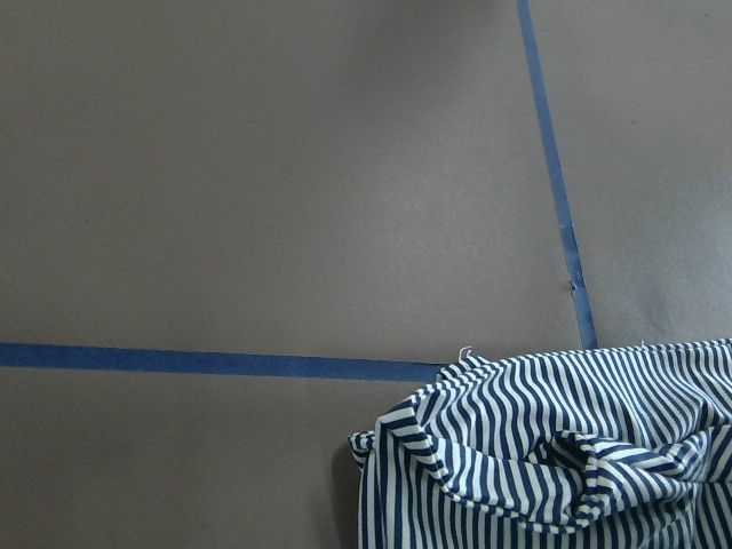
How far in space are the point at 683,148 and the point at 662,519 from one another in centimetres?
26.4

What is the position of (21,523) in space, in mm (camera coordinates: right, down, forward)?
(-132, 94, 201)

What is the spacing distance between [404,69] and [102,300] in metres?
0.227

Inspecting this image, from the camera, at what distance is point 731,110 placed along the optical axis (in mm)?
414

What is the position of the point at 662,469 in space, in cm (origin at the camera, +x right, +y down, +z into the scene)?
(13.6, 8.8, 24.4)

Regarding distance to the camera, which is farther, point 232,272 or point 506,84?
point 506,84

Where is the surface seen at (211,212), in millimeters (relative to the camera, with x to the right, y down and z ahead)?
(-79, -33, 270)

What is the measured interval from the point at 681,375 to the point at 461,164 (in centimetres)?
17.3

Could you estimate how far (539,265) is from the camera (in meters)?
0.308

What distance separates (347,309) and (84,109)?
0.171 metres

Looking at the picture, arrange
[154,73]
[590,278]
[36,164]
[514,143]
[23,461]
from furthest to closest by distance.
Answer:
[514,143] → [590,278] → [154,73] → [36,164] → [23,461]

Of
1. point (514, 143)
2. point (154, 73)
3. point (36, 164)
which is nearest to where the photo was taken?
point (36, 164)

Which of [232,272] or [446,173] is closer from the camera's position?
[232,272]

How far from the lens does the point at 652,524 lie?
0.240m

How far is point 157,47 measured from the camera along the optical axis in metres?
0.300

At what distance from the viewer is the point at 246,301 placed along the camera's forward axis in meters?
0.257

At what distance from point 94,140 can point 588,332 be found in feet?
0.929

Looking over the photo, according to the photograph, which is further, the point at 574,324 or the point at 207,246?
the point at 574,324

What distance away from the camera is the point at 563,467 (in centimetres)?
24.0

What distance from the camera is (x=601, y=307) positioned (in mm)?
308

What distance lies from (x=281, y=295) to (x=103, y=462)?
104 mm

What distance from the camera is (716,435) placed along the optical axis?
0.271 metres

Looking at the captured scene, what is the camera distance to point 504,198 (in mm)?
321
